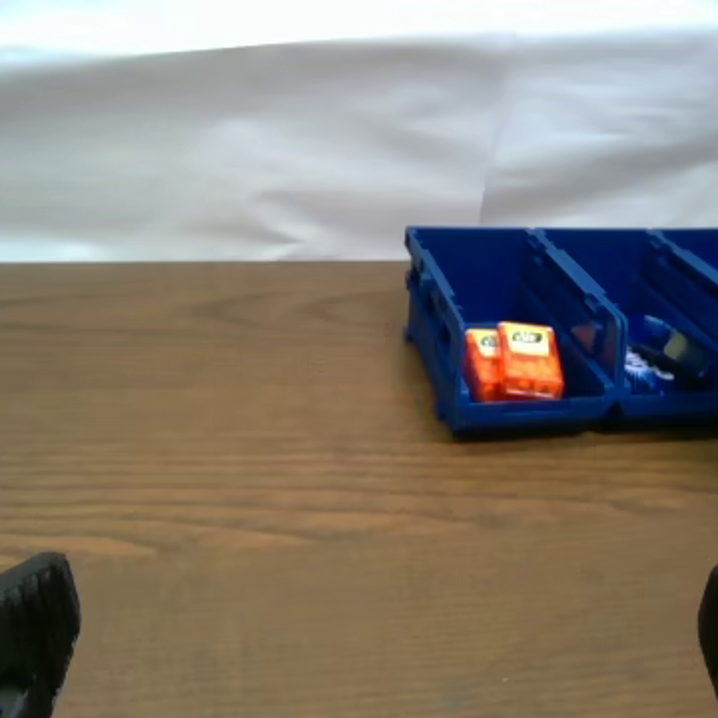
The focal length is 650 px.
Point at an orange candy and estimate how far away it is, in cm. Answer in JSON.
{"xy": [529, 342], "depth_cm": 40.5}
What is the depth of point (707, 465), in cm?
39.1
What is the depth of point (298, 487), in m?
0.355
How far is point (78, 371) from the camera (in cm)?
43.8
